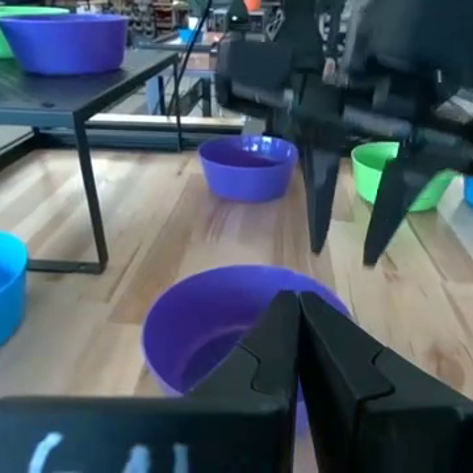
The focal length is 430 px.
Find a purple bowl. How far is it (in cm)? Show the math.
Pixel: (65, 45)
Endpoints: (11, 44), (125, 44)
Size in pixels = 125 - 11 = 114 px
Real size: about 10.1 cm
Depth = focal length * real size / size in pixels = 430 * 10.1 / 114 = 38.1 cm
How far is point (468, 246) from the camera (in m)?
0.413
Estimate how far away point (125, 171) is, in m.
0.554
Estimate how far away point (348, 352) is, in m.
0.072
